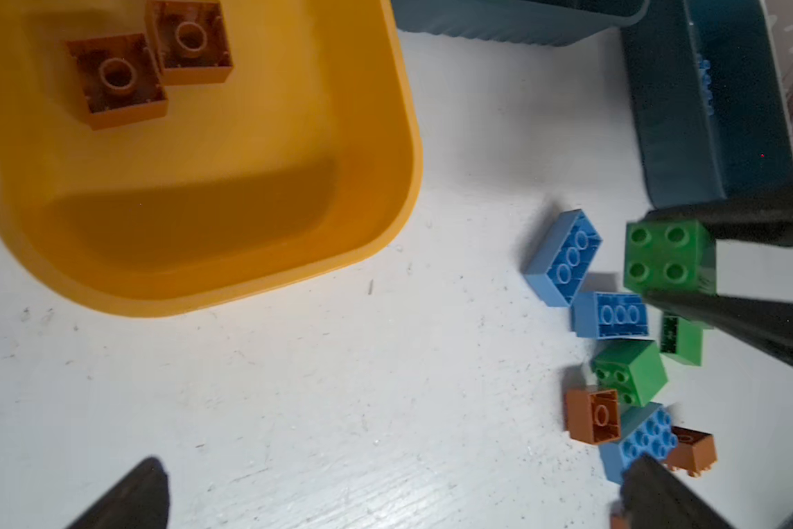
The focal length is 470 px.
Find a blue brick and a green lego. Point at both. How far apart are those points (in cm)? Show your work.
Blue brick: pixel (557, 267), depth ≈ 32.8 cm
Green lego: pixel (626, 366), depth ≈ 33.9 cm
Difference in the image plane ≈ 8.7 cm
Depth difference = 33.9 − 32.8 = 1.1 cm
Distance = √(difference in the image plane² + depth difference²) = √(8.7² + 1.1²) = 8.8 cm
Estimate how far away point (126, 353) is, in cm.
20.7
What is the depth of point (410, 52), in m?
0.32
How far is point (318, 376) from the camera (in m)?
0.25
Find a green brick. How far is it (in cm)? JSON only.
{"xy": [668, 250], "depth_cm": 21.8}
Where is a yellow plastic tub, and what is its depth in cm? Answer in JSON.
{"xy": [187, 210], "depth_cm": 22.5}
